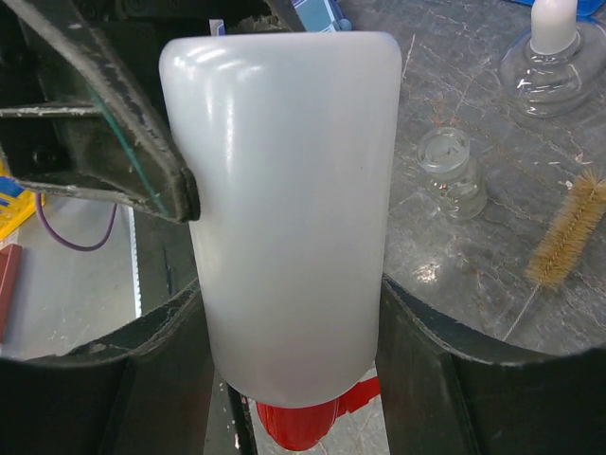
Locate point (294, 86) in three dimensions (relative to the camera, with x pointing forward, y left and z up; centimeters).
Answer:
(7.2, 0.1, 2.8)

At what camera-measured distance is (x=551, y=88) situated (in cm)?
29.1

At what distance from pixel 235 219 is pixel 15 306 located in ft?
2.626

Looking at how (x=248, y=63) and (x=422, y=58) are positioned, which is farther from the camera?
(x=422, y=58)

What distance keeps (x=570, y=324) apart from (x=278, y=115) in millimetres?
294

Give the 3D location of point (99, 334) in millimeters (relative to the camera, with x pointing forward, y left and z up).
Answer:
(528, 289, -152)

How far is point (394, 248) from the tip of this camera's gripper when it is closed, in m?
0.227

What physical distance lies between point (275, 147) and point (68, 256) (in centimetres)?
70.8

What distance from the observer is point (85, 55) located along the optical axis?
0.279 feet

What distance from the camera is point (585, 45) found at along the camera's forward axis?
279mm

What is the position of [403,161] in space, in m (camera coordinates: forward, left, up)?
(0.386, -0.107, 0.070)

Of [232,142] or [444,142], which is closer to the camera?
[232,142]

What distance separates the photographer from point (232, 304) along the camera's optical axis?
9.9 cm

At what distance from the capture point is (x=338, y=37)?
2.78 inches

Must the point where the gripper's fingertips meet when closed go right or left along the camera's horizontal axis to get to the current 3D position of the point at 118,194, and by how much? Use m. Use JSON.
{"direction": "left", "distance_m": 0.046}

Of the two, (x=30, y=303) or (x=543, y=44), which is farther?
(x=30, y=303)

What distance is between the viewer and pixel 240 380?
109mm

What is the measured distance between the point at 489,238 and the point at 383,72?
0.283 m

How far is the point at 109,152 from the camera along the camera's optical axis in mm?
94

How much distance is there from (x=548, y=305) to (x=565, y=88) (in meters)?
0.170

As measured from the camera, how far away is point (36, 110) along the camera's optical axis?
0.107 meters

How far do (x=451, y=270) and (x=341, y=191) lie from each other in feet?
0.894

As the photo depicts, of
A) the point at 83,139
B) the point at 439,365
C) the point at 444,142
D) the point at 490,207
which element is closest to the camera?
the point at 439,365

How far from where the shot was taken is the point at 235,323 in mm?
101

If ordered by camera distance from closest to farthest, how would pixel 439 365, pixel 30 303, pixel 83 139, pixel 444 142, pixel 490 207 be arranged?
1. pixel 439 365
2. pixel 83 139
3. pixel 444 142
4. pixel 490 207
5. pixel 30 303

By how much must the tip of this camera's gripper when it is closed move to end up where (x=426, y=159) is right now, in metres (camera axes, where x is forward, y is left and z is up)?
(0.128, -0.096, 0.072)

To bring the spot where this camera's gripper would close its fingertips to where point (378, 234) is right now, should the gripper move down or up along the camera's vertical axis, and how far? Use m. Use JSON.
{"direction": "up", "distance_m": 0.019}
